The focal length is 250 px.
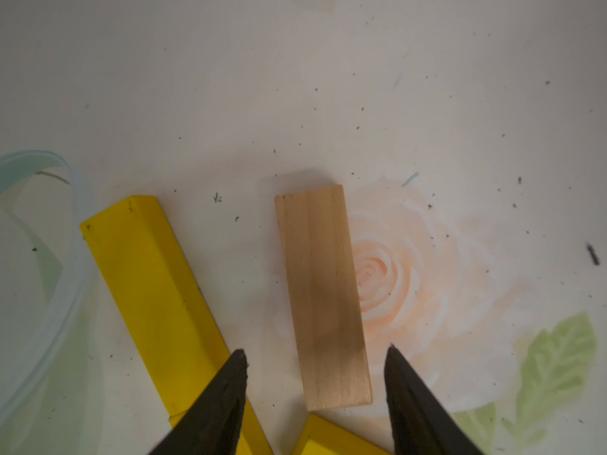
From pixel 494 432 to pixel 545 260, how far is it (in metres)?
0.080

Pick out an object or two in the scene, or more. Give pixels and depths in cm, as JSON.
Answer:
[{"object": "tan block", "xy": [323, 294], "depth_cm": 10.8}]

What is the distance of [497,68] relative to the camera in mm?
103

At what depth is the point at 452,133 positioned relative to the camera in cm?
10.8

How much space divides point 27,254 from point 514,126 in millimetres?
248

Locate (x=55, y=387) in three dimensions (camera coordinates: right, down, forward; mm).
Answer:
(-137, 83, 152)

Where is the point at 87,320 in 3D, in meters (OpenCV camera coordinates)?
(-0.115, 0.047, 0.145)

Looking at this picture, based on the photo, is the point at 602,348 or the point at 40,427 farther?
the point at 40,427

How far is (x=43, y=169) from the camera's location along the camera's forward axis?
0.139m

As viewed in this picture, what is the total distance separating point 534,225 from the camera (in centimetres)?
10.6

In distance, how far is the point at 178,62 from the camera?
123 millimetres

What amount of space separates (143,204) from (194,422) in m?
0.089

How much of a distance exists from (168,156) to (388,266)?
0.385ft

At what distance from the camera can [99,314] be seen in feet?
0.472

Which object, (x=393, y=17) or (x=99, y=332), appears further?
(x=99, y=332)

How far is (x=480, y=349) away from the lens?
0.115 meters

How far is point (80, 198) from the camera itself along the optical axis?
13.7 centimetres
